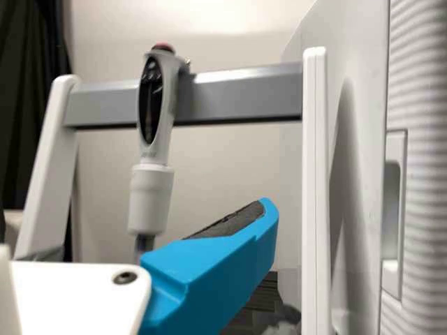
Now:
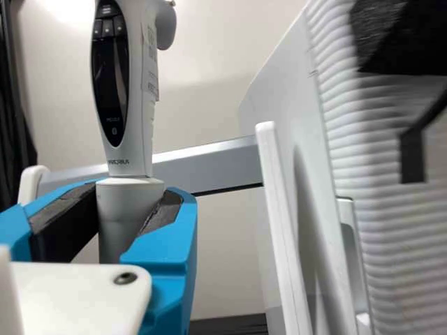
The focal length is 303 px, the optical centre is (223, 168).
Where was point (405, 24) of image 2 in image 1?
out of view
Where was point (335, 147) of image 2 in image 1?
[396, 71]
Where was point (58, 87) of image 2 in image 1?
[100, 24]
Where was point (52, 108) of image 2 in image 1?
[93, 45]
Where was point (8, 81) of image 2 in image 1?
[54, 12]
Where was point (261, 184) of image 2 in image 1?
[299, 118]
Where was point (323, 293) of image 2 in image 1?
[347, 242]
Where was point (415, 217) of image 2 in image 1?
out of view
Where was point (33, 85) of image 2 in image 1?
[76, 19]
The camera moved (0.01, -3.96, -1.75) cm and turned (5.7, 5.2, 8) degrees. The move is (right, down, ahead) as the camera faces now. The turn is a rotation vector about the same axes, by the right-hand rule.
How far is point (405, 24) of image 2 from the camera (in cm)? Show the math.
Same point in image 1: out of view, so can't triangulate
Estimated depth ≈ 15.3 cm
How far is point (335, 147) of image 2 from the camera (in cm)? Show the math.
Same point in image 1: (396, 71)
Lens distortion: small
Without the rotation = (396, 71) rotated by (-5.7, -5.2, -8) degrees = (345, 87)
Shift in y = 87 − 147 = -60 px
Pixels from centre = 87 − 168 = -81 px
Depth = (focal length × move down − pixels from centre × move ahead) ÷ shift = (303 × (-3.96) − (-81) × (-1.75)) ÷ (-60) = (-1199.88 − 141.75) ÷ (-60) = -1341.63 ÷ (-60) = 22.4 cm
